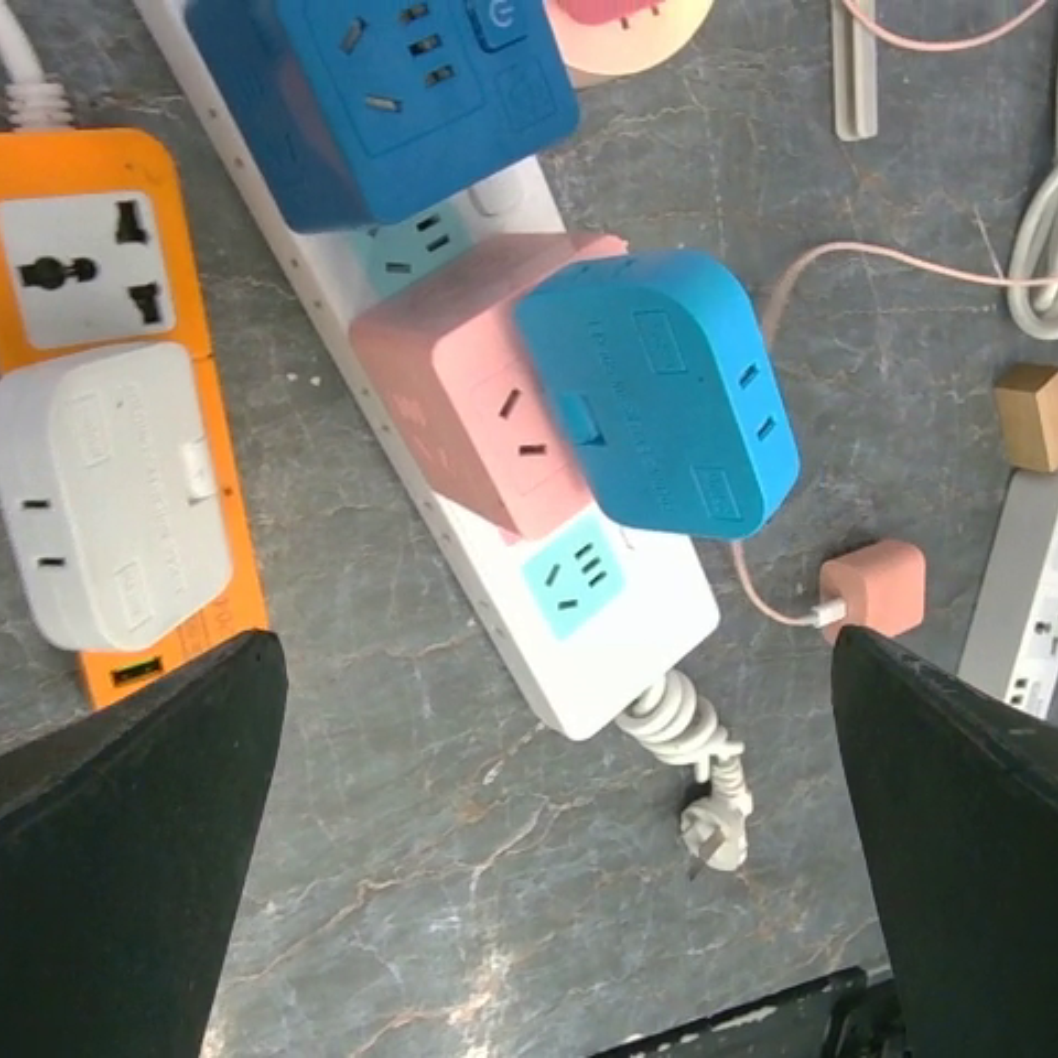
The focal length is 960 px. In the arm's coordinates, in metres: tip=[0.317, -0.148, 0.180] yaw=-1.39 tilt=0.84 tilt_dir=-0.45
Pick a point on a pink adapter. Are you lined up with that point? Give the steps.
Pink adapter: at (437, 342)
Spot straight below the gripper: (247, 482)
Offset right in the image ≈ 0.021 m
Offset up in the image ≈ 0.045 m
Image right, in the arm's axes = (cos(yaw), sin(yaw)) = (cos(-1.39), sin(-1.39)) = (0.180, -0.984)
Image up, in the arm's axes = (-sin(yaw), cos(yaw)) = (0.984, 0.180)
Move = offset right · image right + offset up · image up = 0.021 · (0.180, -0.984) + 0.045 · (0.984, 0.180) = (0.048, -0.013) m
Goal = tip + move = (0.317, -0.148) + (0.048, -0.013) = (0.365, -0.161) m
Length of the move = √(0.048² + (-0.013)²) = 0.050 m
Lined up (within 0.02 m)? 0.050 ≥ 0.02, so no
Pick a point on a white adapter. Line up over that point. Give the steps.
White adapter: at (100, 457)
Spot straight below the gripper: (247, 482)
Offset right in the image ≈ -0.049 m
Offset up in the image ≈ 0.022 m
Image right, in the arm's axes = (cos(yaw), sin(yaw)) = (cos(-1.39), sin(-1.39)) = (0.180, -0.984)
Image up, in the arm's axes = (-sin(yaw), cos(yaw)) = (0.984, 0.180)
Move = offset right · image right + offset up · image up = -0.049 · (0.180, -0.984) + 0.022 · (0.984, 0.180) = (0.013, 0.052) m
Goal = tip + move = (0.317, -0.148) + (0.013, 0.052) = (0.330, -0.096) m
Length of the move = √(0.013² + 0.052²) = 0.054 m
Already lined up (within 0.02 m)? 0.054 ≥ 0.02, so no
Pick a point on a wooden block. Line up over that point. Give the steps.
Wooden block: at (1034, 386)
Spot straight below the gripper: (247, 482)
Offset right in the image ≈ 0.379 m
Offset up in the image ≈ 0.011 m
Image right, in the arm's axes = (cos(yaw), sin(yaw)) = (cos(-1.39), sin(-1.39)) = (0.180, -0.984)
Image up, in the arm's axes = (-sin(yaw), cos(yaw)) = (0.984, 0.180)
Move = offset right · image right + offset up · image up = 0.379 · (0.180, -0.984) + 0.011 · (0.984, 0.180) = (0.079, -0.371) m
Goal = tip + move = (0.317, -0.148) + (0.079, -0.371) = (0.396, -0.519) m
Length of the move = √(0.079² + (-0.371)²) = 0.379 m
Already lined up (within 0.02 m)? 0.379 ≥ 0.02, so no
